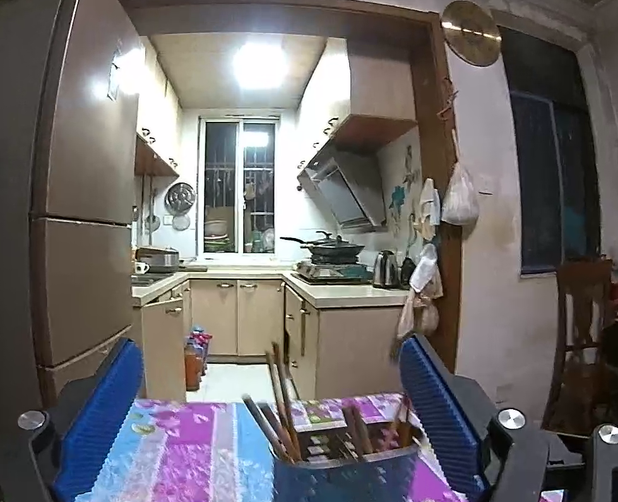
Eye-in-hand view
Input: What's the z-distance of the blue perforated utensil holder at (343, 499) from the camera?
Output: 1.0ft
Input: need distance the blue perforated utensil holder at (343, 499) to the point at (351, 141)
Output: 7.2ft
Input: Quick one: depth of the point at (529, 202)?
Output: 5.6ft
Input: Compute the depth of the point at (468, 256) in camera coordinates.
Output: 5.2ft
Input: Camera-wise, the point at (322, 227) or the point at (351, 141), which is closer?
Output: the point at (351, 141)
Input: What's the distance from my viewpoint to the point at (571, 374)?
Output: 5.3ft
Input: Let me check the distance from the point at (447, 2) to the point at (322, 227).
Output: 7.6ft
